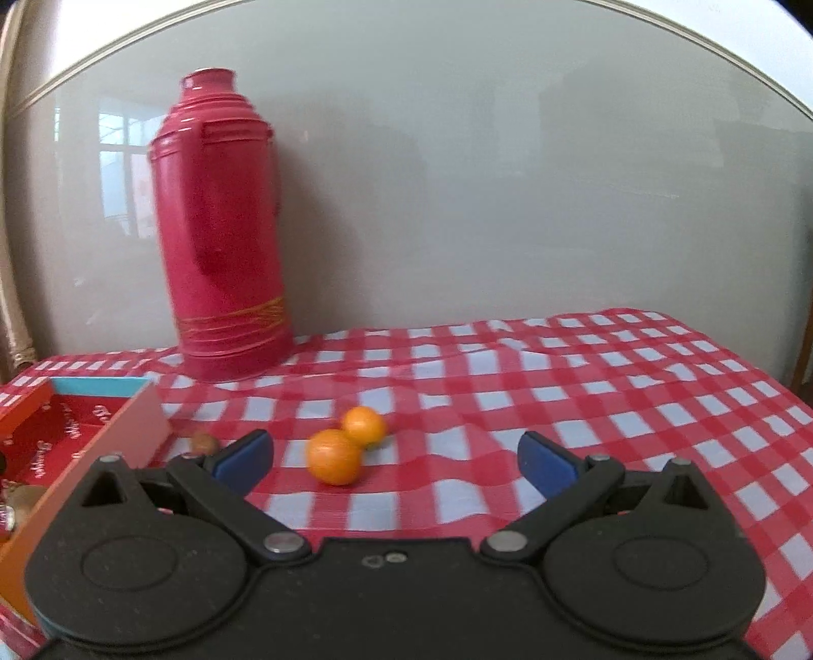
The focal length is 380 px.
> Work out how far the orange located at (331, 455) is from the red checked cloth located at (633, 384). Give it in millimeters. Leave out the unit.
299
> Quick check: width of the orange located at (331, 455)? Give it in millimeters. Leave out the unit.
36
